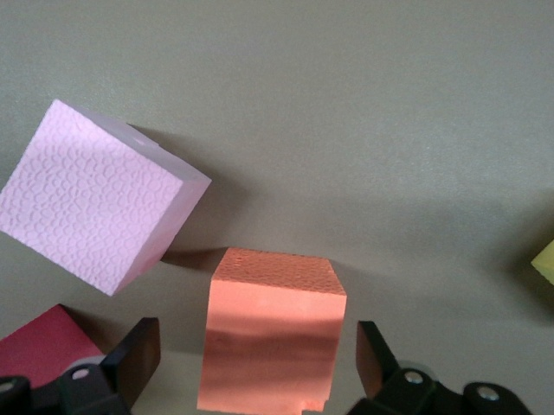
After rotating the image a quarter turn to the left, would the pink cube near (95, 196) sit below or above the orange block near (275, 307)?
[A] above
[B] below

[B]

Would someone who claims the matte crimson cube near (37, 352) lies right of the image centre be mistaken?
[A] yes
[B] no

[A]

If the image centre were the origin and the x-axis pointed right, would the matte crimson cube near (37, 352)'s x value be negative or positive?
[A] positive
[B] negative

[B]

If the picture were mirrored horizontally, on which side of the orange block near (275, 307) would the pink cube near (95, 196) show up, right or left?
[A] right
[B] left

[A]

